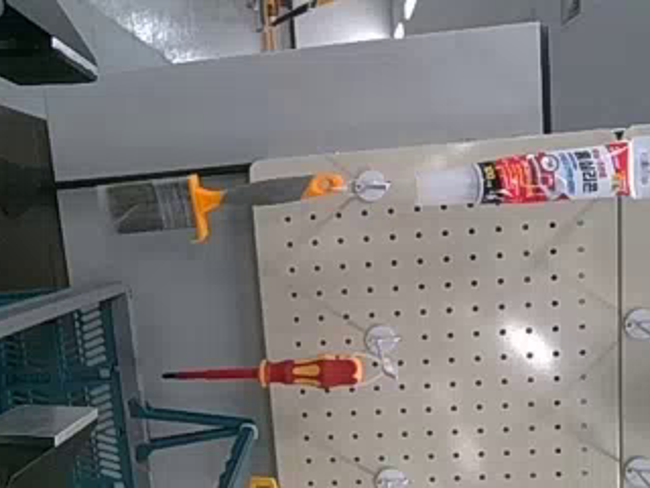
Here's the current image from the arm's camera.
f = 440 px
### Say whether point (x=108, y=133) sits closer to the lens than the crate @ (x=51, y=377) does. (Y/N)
N.

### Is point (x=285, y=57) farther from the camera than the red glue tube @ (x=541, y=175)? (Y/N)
Y.

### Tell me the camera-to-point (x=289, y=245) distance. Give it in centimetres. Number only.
50.4

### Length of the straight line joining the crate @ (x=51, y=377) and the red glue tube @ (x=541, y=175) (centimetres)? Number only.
49.2

